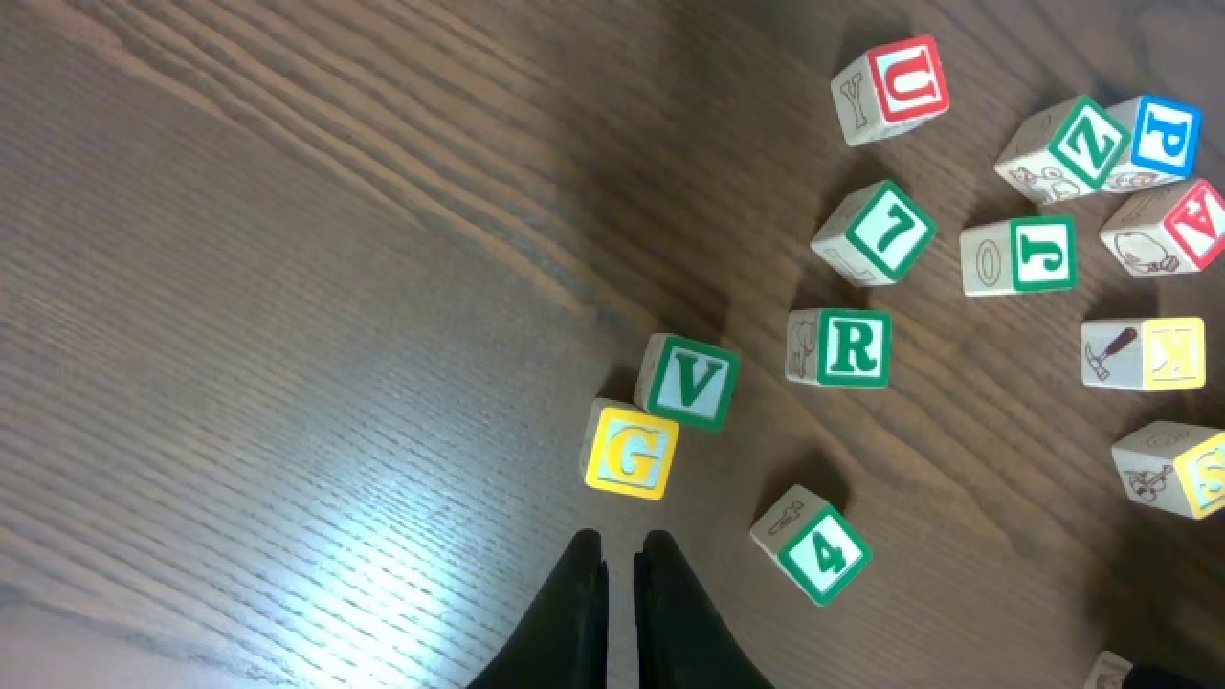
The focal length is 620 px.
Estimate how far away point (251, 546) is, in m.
0.24
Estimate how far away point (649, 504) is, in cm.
26.3
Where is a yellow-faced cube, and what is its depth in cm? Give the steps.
Location: (632, 439)
Opposite edges: (585, 440), (670, 461)
Apparent span = sqrt((670 - 585)**2 + (461 - 440)**2) = 88 px
Actual span ~ 3.3 cm
Distance = focal length * actual span / apparent span = 620 * 3.3 / 88 = 23.2 cm
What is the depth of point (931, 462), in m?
0.28
